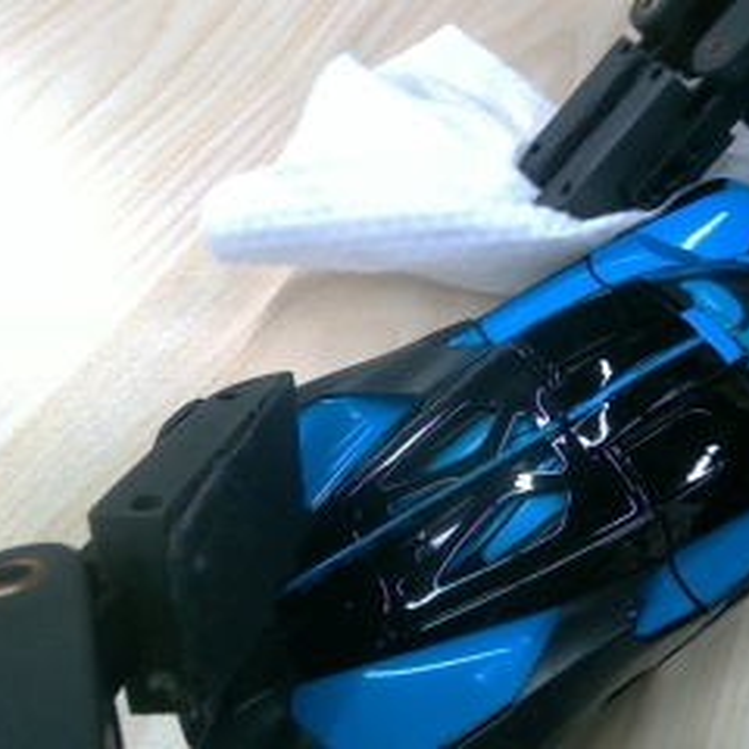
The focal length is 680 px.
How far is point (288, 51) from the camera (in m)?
0.208
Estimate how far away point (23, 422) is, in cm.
13.7
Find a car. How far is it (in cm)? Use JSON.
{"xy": [541, 454], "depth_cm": 9.3}
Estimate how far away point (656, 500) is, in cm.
9.4
